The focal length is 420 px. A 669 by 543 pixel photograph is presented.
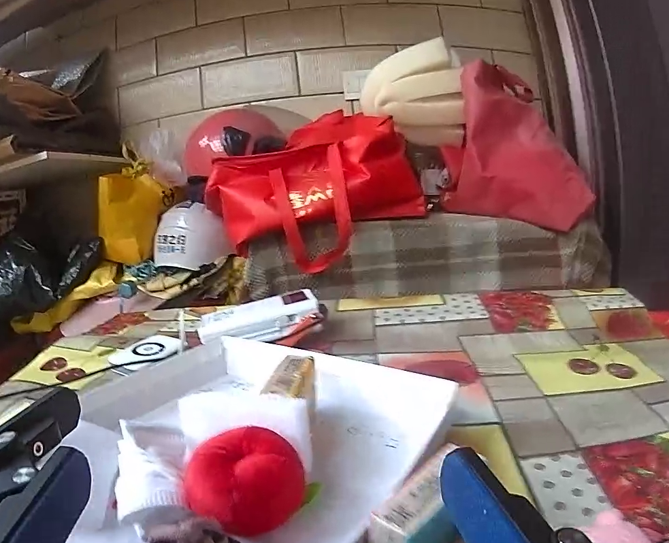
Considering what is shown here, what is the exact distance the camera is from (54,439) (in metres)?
0.114

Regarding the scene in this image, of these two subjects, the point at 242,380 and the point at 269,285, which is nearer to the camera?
the point at 242,380

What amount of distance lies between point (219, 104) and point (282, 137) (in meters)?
0.292

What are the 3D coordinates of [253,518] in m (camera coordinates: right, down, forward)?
(-0.038, 0.124, 0.183)

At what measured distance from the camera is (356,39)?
3.420 feet

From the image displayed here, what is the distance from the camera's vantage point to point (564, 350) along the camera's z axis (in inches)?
17.48

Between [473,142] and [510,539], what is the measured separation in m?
0.762

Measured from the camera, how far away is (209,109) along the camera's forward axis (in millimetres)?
1096

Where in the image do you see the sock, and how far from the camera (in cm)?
(144,473), 20.5 cm

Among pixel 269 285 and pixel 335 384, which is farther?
pixel 269 285

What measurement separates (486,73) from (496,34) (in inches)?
17.34

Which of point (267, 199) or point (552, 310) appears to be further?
point (267, 199)

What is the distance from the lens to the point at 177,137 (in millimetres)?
964

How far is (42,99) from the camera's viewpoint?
2.602 feet

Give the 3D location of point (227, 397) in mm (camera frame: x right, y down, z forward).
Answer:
(-69, 83, 261)

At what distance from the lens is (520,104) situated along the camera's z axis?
739 millimetres

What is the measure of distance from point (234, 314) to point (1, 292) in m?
0.747

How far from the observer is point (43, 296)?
83.8 centimetres
